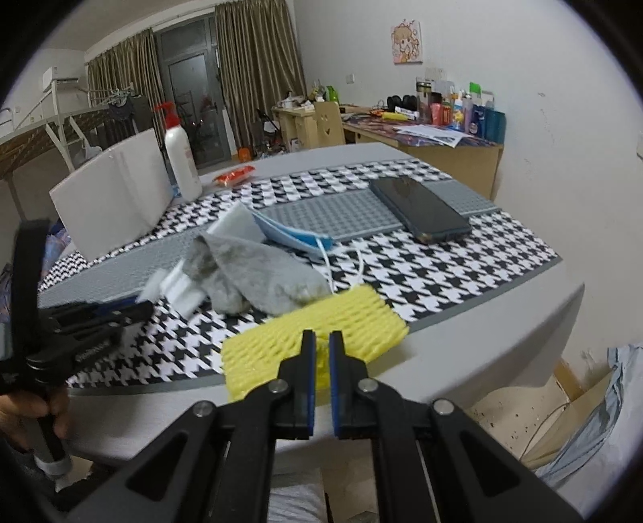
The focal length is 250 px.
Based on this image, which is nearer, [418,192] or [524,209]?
[418,192]

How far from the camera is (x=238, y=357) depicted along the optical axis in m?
0.144

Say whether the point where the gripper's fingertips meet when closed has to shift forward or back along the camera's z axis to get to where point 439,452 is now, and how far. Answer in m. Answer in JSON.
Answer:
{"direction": "back", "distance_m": 0.077}

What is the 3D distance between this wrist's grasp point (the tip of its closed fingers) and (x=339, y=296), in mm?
49

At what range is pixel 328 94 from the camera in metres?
2.149

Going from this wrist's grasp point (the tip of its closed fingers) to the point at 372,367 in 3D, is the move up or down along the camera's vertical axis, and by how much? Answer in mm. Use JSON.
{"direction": "down", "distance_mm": 26}

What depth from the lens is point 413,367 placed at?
5.89 inches

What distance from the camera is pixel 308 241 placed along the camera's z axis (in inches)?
8.84

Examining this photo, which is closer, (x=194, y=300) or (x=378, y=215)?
(x=194, y=300)

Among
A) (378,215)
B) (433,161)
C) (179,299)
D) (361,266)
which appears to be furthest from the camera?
(433,161)

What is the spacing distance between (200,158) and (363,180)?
3.992 m

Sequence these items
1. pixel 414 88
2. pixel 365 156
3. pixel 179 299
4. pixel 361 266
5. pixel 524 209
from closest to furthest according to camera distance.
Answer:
pixel 179 299
pixel 361 266
pixel 365 156
pixel 524 209
pixel 414 88

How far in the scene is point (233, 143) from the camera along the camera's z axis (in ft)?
10.826

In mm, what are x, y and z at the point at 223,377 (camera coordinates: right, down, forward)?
(-70, 73, 155)

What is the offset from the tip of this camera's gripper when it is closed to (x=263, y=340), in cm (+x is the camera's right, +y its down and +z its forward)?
(-3.8, 0.6, 2.2)

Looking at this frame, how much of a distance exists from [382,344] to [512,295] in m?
0.154

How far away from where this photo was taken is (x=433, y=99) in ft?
2.864

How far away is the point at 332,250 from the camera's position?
0.820ft

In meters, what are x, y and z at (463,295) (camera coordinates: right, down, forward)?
(0.124, 0.018, 0.190)

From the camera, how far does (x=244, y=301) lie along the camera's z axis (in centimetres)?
19.3

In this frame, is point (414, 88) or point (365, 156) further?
point (414, 88)

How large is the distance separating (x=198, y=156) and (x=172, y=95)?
1.192 metres

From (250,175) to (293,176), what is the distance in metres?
0.100

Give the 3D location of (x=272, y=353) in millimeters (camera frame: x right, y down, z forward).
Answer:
(-30, 49, 143)

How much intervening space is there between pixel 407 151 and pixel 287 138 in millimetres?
2219

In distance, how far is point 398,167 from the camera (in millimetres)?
432

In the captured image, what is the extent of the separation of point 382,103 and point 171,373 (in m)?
1.758
